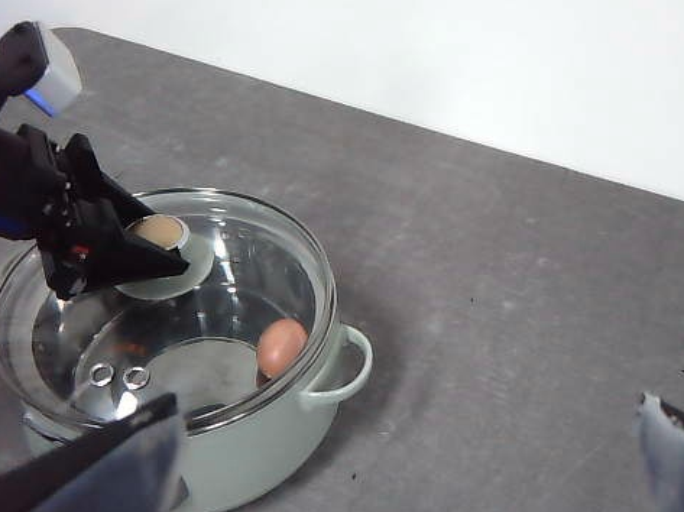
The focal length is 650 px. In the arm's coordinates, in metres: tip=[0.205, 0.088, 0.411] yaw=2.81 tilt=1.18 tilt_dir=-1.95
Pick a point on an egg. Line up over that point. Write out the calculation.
Egg: at (282, 340)
Going straight down, the gripper lands: below the picture
Error right in the picture ≈ -0.068 m
Error up in the picture ≈ 0.279 m
Picture right, in the arm's axes = (cos(yaw), sin(yaw)) = (cos(2.81), sin(2.81)) = (-0.946, 0.326)
Picture up, in the arm's axes = (-sin(yaw), cos(yaw)) = (-0.326, -0.946)
Move = error right × picture right + error up × picture up = -0.068 × (-0.946, 0.326) + 0.279 × (-0.326, -0.946) = (-0.027, -0.286) m
New position = tip + move = (0.205, 0.088) + (-0.027, -0.286) = (0.178, -0.198) m
Distance to move = √((-0.027)² + (-0.286)²) = 0.287 m
Already lined up (within 0.02 m)? 0.287 ≥ 0.02, so no
